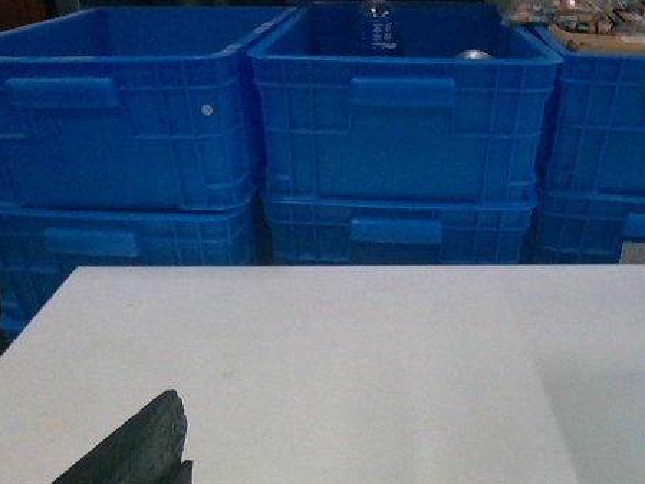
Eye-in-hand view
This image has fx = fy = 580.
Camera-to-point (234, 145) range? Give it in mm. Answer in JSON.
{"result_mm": 615}
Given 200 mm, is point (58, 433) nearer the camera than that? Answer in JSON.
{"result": false}
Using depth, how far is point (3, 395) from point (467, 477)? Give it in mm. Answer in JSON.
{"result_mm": 365}
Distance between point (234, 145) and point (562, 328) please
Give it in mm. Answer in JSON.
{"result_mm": 371}
